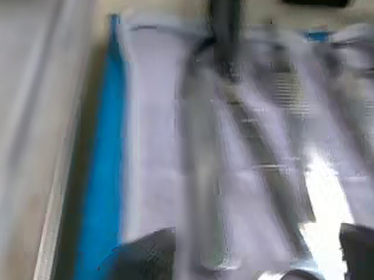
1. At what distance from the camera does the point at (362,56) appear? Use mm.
206 mm.
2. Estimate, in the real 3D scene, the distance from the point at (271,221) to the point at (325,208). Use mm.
19 mm.
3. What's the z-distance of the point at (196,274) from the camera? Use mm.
121 mm.
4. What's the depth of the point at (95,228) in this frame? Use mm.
120 mm.
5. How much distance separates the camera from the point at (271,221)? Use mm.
136 mm.
